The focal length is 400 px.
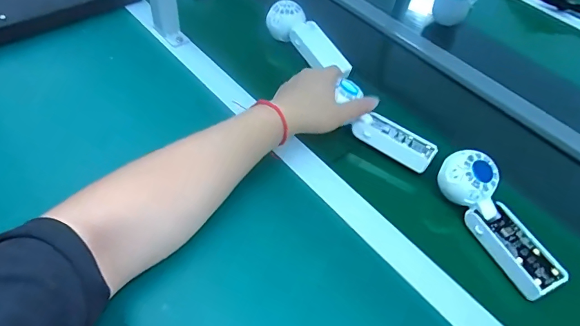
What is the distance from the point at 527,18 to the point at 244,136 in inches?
30.23

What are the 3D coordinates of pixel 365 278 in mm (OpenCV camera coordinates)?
(79, 121, 416)

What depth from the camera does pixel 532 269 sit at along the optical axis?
16.12 inches

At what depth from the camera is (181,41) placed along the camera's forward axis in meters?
0.62

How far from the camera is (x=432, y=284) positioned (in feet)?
1.34

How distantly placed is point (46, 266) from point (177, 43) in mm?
425

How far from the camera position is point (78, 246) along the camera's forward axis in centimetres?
30.1

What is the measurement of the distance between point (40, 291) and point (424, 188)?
0.43 meters

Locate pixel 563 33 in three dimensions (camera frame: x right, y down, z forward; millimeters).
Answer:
(582, -276, 839)

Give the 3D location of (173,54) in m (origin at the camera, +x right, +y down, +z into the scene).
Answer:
(-0.173, -0.161, 0.590)

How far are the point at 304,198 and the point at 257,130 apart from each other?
9.3 centimetres

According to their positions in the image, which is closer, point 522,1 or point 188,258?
point 188,258

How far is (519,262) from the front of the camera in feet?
1.36

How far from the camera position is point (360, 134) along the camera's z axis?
0.52m

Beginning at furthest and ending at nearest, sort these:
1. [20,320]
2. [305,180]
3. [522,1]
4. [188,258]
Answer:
[522,1], [305,180], [188,258], [20,320]

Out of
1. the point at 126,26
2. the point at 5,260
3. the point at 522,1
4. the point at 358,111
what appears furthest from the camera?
the point at 522,1

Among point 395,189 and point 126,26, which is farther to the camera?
point 126,26

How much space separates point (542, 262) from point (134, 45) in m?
0.60

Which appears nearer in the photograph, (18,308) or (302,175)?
(18,308)

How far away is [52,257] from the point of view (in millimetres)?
285

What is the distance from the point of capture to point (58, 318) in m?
0.25

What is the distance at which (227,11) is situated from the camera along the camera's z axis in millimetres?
737

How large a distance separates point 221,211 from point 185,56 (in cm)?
28.9
